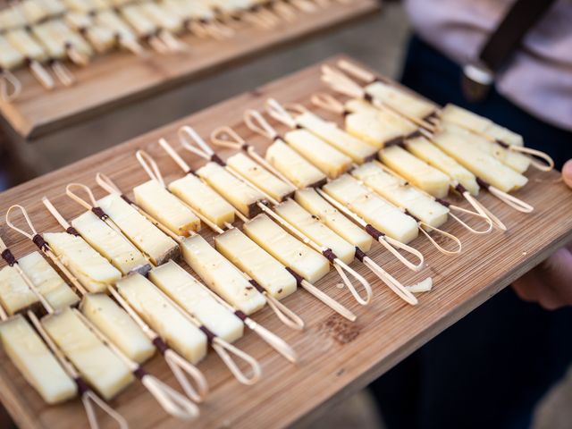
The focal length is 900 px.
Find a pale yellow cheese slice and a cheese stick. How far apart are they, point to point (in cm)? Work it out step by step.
Pale yellow cheese slice: pixel (401, 194), depth ~ 53.3 cm
Cheese stick: pixel (373, 208), depth ~ 52.2 cm
Gap across the image ~ 2.0 cm
Depth gap = 53.3 - 52.2 = 1.1 cm
Distance = sqrt(gap across the image**2 + depth gap**2) = sqrt(2.0**2 + 1.1**2) = 2.3 cm
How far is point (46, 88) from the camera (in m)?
0.626
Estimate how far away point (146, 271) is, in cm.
48.2
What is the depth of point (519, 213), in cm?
52.9
